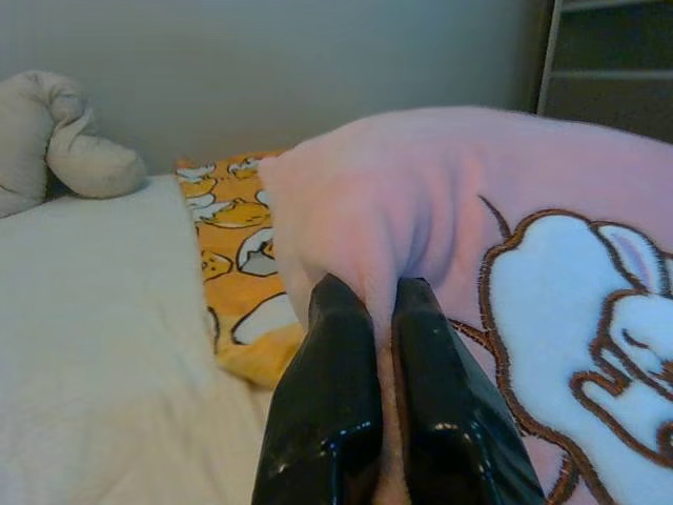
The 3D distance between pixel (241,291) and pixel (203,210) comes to 0.365 m.
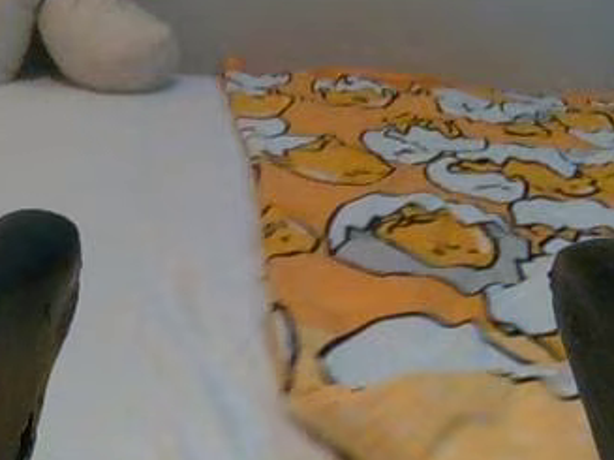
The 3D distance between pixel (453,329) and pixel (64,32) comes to 0.754 m.
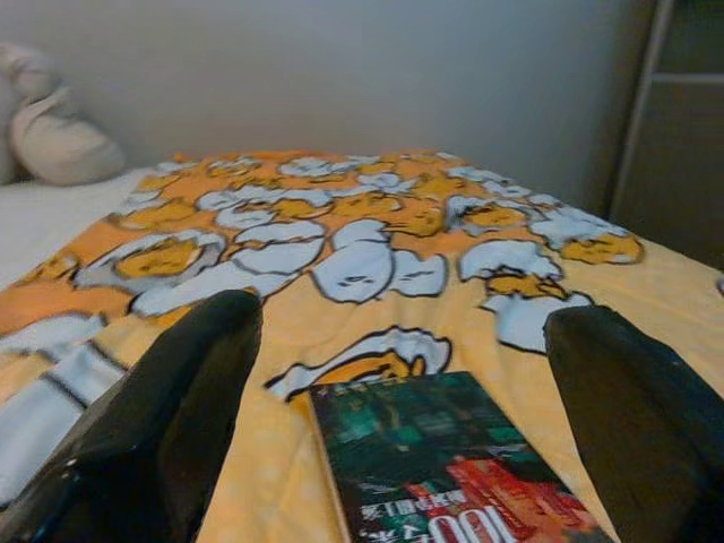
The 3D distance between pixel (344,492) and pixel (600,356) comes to 0.212 m.
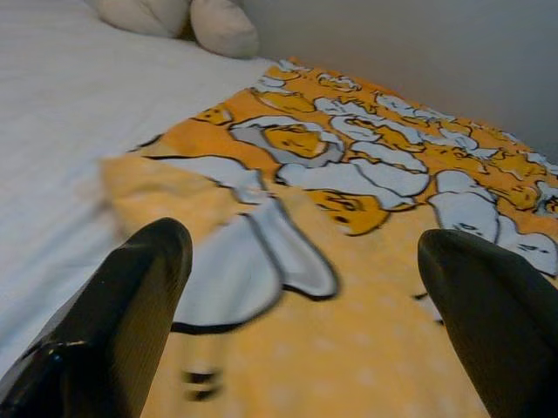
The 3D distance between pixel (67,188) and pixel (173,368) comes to 0.216 m.
